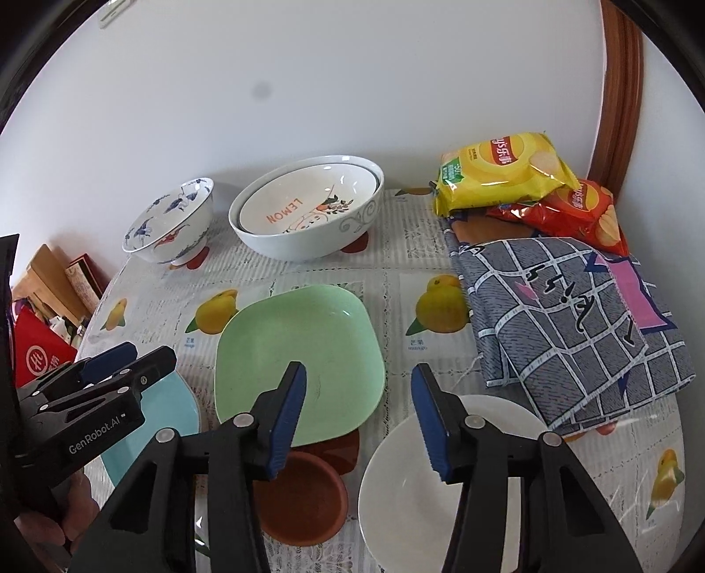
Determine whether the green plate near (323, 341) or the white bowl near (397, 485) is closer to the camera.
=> the white bowl
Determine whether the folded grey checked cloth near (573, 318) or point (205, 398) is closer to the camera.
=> the folded grey checked cloth near (573, 318)
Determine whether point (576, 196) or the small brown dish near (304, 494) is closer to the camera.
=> the small brown dish near (304, 494)
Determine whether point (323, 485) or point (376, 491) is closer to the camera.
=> point (376, 491)
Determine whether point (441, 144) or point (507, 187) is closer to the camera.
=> point (507, 187)
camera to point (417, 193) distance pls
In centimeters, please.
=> 38.9 centimetres
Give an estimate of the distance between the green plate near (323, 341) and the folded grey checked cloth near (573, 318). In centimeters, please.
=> 23.8 centimetres
